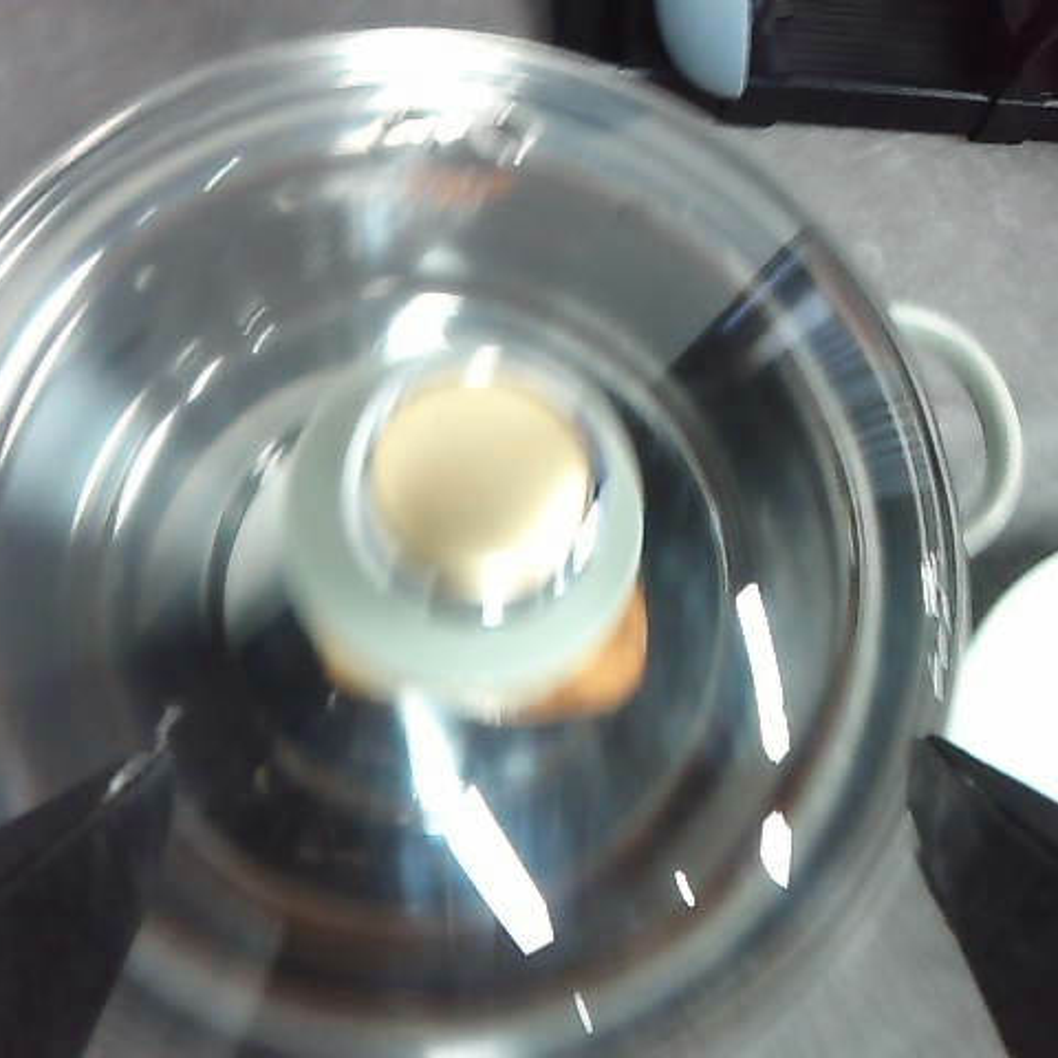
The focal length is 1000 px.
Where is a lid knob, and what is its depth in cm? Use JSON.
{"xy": [474, 532], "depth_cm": 17.1}
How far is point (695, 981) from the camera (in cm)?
22.3
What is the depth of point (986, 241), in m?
0.432
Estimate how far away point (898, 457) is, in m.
0.253
